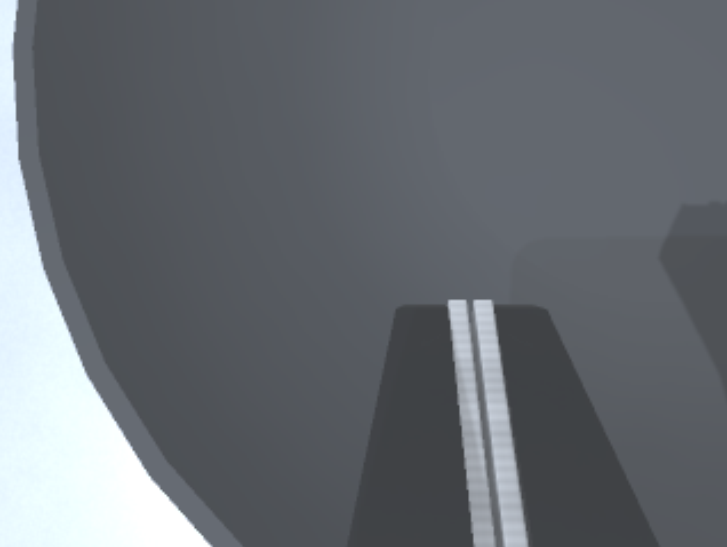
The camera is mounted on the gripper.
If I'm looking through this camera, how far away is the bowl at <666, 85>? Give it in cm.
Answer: I'd say 15.8 cm.
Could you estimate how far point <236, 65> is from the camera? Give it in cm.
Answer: About 16.0 cm.
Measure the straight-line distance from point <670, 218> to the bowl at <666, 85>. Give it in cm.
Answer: Close to 2.1 cm.
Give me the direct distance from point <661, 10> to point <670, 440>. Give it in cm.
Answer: 6.5 cm or so.
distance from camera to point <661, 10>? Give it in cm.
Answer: Estimated at 15.9 cm.
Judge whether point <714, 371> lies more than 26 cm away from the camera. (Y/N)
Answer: N
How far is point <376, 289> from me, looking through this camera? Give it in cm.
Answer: Maybe 16.2 cm.
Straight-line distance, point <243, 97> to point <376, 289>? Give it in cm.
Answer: The distance is about 3.7 cm.
